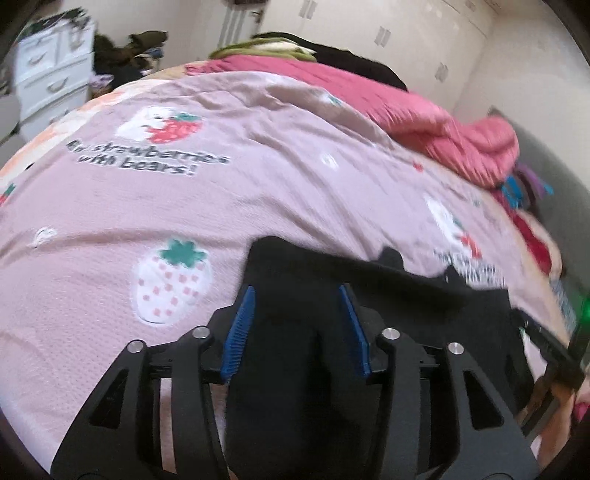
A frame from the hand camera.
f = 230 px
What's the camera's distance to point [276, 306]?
15.4 centimeters.
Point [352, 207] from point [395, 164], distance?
28.8 centimeters.
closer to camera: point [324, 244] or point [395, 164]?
Point [324, 244].
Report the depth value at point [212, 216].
20.3 centimeters.
